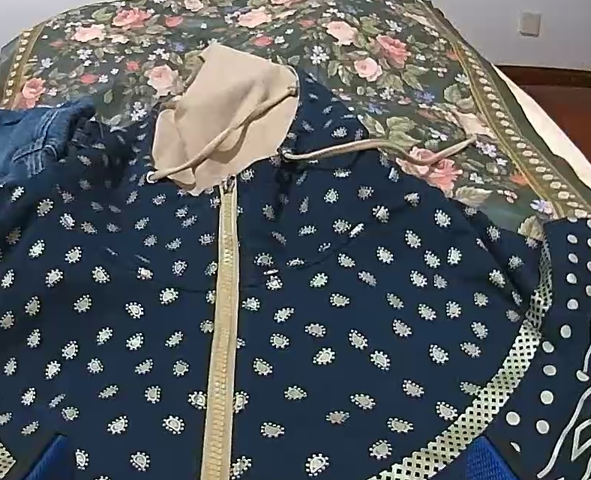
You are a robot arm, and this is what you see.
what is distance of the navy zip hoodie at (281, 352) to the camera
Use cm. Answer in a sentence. Relative to the camera, the navy zip hoodie at (281, 352) sits at a depth of 24.7 cm.
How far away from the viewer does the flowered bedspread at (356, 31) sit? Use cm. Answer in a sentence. From where the picture was taken, the flowered bedspread at (356, 31) is about 55.9 cm away.
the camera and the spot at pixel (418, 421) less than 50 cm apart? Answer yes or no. yes
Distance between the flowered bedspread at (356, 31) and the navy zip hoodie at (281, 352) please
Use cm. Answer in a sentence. The direct distance between the flowered bedspread at (356, 31) and the navy zip hoodie at (281, 352) works out to 46.7 cm.
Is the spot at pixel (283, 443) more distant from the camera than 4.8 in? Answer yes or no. yes
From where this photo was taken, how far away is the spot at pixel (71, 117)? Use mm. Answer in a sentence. The z-distance from the camera to the spot at pixel (71, 117) is 342 mm.
